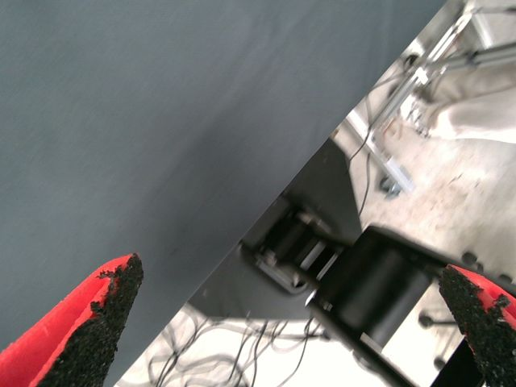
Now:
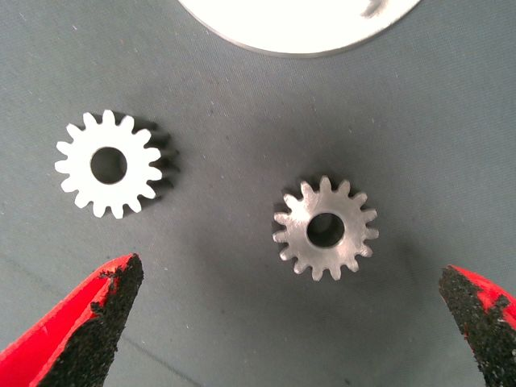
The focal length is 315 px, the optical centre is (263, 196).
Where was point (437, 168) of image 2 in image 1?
[57, 112]
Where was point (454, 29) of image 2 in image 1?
out of view
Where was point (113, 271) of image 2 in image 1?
on the gripper
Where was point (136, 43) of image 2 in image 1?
out of view
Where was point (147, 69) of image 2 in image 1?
out of view
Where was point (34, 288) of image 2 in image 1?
out of view
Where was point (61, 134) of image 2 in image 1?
out of view
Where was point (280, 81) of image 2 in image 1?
out of view
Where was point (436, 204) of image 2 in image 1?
[58, 146]
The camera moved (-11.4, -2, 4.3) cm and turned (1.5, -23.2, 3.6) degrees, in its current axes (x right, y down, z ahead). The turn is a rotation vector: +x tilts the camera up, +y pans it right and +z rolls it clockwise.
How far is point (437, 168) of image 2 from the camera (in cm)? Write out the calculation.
Match in image 1: (57, 112)
Lens distortion: small
With the camera's turn undone = (57, 112) rotated by (-1.5, 23.2, -3.6) degrees = (204, 140)
Shift in x = 204 - 437 = -233 px
Pixels from centre = 204 - 263 = -59 px
Depth = (focal length * move right - pixels from centre * move ahead) / shift = (315 * (-11.4) - (-59) * 4.3) / (-233) = (-3591 - (-253.7)) / (-233) = -3337.3 / (-233) = 14.3 cm
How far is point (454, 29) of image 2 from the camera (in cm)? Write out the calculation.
Match in image 1: out of view, so can't triangulate
Depth: about 13.2 cm
